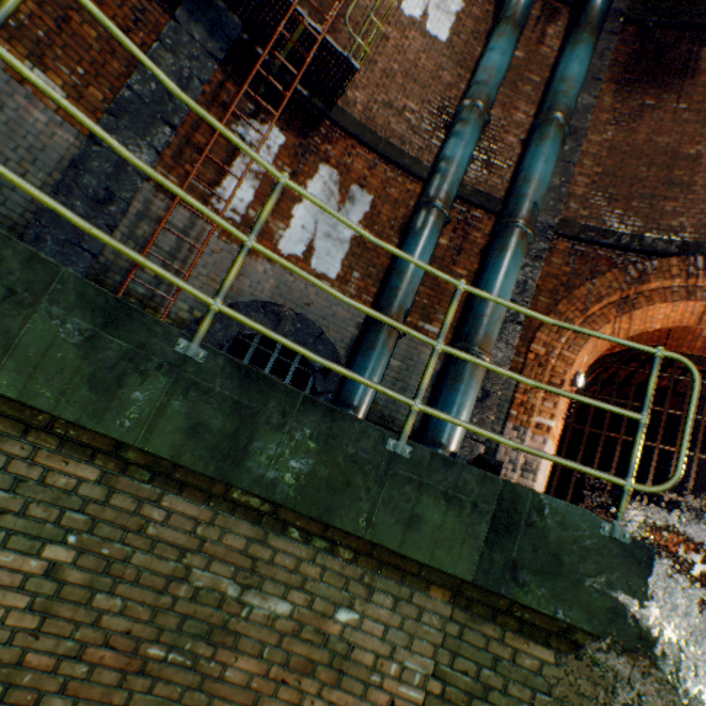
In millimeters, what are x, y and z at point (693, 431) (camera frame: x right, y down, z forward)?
(8721, 2032, 11498)

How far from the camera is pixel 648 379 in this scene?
310 cm

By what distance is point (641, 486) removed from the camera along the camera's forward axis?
111 inches

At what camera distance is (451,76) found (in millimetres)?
8435

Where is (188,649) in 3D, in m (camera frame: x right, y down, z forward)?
(-1.01, 1.83, 2.78)

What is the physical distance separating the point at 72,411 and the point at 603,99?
9781 millimetres

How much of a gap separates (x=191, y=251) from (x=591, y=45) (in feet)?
25.0

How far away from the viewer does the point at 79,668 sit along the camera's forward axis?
8.43ft

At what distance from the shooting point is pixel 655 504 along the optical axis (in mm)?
17205

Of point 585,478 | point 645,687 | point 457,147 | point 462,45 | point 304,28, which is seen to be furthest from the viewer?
point 585,478

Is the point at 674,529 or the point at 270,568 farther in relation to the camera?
the point at 674,529

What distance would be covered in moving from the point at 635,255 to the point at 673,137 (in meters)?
2.45

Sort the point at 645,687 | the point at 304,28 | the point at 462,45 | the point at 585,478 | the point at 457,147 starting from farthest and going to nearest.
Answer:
1. the point at 585,478
2. the point at 462,45
3. the point at 457,147
4. the point at 304,28
5. the point at 645,687

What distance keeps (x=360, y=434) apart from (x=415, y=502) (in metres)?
0.57

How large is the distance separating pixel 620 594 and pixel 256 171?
6482 millimetres

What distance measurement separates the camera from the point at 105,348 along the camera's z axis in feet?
8.33

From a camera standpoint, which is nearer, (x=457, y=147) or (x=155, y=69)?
(x=155, y=69)

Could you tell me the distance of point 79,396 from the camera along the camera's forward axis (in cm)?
246

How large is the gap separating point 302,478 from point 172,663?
53.6 inches

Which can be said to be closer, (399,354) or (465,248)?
(399,354)

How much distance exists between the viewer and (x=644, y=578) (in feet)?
8.67

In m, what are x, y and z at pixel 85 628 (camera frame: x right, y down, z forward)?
(-1.53, 1.58, 2.61)

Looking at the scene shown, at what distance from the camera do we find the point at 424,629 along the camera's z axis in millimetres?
2993
